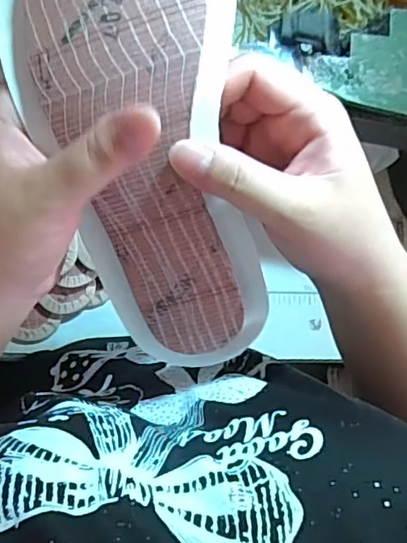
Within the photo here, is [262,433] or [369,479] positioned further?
[262,433]

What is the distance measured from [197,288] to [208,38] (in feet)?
0.38

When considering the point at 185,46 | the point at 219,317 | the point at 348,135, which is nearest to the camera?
the point at 185,46

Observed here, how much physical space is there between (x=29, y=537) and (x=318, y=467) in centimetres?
11.1

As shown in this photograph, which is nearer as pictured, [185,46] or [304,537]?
[304,537]

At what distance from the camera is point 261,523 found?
0.20 m

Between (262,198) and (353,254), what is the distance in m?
0.05

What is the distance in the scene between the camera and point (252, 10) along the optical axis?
1.662 feet

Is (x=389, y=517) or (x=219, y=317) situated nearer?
(x=389, y=517)

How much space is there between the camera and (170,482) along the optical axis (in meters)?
0.21

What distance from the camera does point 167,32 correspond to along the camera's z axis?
21.7 cm

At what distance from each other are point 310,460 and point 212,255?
10.2cm

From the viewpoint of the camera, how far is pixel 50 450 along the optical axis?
206mm

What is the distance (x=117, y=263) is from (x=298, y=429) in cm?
11.4

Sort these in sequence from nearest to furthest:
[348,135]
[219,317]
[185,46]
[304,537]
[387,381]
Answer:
[304,537]
[185,46]
[348,135]
[219,317]
[387,381]

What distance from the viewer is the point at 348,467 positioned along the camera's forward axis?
0.687 feet

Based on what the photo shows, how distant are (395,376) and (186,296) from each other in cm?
13.0

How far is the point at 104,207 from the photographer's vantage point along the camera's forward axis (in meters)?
0.25

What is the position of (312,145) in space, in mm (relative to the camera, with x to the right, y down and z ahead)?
(48, -56, 243)

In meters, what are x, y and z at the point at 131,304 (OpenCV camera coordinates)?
(-0.038, 0.017, 0.277)

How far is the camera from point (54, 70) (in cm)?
22.1

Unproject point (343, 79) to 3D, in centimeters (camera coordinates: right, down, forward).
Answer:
(8.4, -11.6, 33.2)

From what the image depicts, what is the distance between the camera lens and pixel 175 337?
11.18 inches
